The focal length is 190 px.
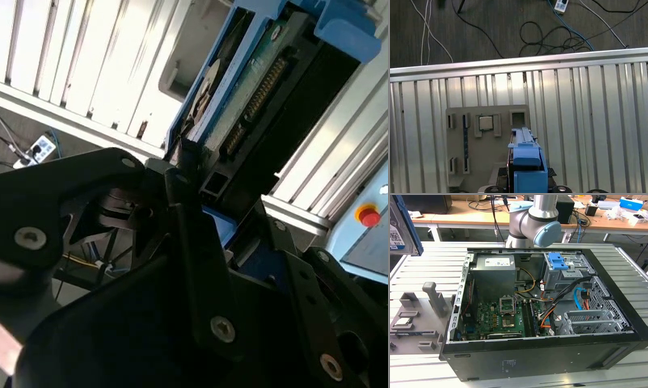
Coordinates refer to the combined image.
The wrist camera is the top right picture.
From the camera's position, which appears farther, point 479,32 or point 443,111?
point 479,32

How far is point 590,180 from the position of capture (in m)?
0.49

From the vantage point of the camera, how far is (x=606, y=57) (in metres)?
0.51

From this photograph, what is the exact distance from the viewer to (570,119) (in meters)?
0.49

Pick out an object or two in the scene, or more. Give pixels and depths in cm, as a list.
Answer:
- worktop (600,129): 49.5 cm
- small CPU chip (486,123): 46.6 cm
- disk (528,178): 11.8 cm
- grey fixture tray (487,153): 47.0 cm

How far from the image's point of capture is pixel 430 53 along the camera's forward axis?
1.33 m

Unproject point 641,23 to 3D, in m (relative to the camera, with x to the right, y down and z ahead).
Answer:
(0.876, -0.524, 1.411)

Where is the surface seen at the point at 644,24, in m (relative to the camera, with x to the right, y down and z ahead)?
(0.900, -0.517, 1.411)

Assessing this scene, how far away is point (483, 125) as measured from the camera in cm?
46.5

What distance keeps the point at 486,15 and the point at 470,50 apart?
0.901ft

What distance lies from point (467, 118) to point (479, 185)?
0.17 m

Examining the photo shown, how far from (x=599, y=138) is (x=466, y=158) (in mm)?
338

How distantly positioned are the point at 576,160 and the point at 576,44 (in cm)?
106.0

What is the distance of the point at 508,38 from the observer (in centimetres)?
135.5

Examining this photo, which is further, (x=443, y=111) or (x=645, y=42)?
(x=645, y=42)

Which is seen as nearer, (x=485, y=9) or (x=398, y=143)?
(x=398, y=143)

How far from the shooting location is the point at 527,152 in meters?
0.13

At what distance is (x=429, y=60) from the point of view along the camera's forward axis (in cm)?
132.7
